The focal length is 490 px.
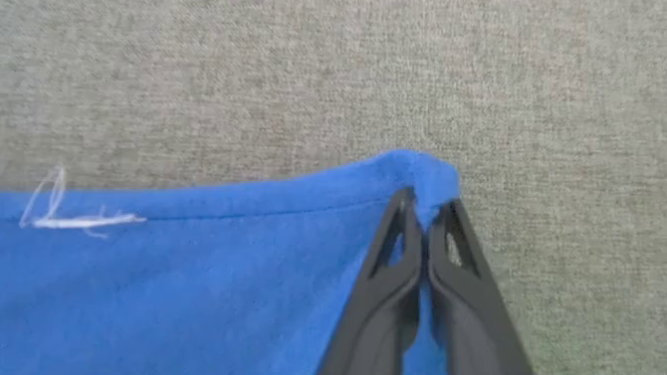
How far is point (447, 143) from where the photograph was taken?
0.137 metres

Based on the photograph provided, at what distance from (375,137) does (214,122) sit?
0.045m

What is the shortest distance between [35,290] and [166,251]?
0.030m

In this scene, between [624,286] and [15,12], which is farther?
[15,12]

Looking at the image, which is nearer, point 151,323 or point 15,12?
point 151,323

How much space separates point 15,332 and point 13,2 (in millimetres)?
97

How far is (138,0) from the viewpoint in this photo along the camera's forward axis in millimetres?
155

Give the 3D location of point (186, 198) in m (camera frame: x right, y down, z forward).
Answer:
(-0.036, 0.002, 0.133)

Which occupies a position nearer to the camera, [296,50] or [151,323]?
[151,323]

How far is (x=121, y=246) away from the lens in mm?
131

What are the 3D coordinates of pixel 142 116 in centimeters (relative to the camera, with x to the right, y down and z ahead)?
(-5.2, -2.0, 14.6)

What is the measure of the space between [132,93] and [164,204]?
0.121 ft

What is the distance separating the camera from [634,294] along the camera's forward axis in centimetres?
12.5

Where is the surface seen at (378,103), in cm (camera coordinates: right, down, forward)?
(1.3, -2.4, 14.1)

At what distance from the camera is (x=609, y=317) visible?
0.125 metres

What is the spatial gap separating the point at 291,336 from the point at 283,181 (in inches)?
1.51

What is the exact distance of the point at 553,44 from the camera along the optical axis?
14.3cm

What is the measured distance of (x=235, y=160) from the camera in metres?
0.141

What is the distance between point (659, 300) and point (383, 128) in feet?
0.299

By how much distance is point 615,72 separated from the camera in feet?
0.457

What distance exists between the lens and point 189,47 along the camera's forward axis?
150 mm
